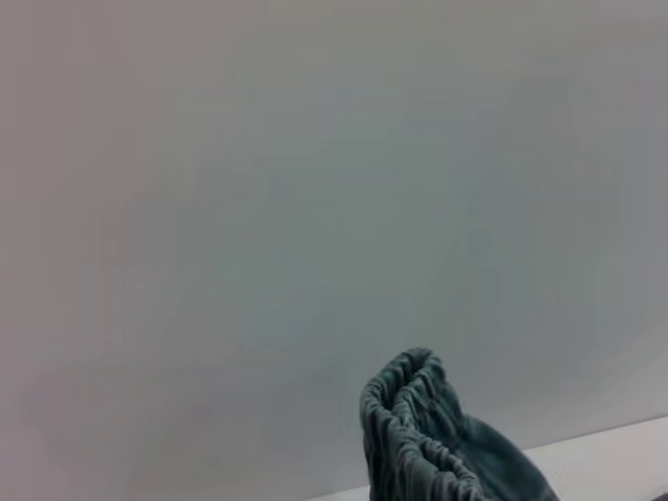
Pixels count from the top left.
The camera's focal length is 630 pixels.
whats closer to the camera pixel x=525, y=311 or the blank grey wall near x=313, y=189 blank grey wall near x=313, y=189
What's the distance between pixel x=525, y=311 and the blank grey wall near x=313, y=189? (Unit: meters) 0.188
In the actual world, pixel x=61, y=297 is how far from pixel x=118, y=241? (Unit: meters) 0.039
